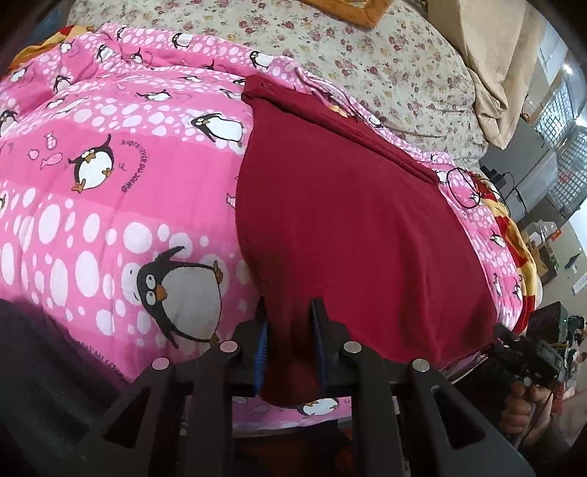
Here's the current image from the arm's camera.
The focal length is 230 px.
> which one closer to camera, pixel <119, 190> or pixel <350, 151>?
pixel <119, 190>
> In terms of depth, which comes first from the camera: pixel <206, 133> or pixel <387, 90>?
pixel <206, 133>
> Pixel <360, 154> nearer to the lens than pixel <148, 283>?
Nope.
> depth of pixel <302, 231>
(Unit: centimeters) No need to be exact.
14
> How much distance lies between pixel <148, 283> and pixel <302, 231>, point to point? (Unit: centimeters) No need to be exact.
10
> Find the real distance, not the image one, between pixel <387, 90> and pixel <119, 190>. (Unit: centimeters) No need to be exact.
66
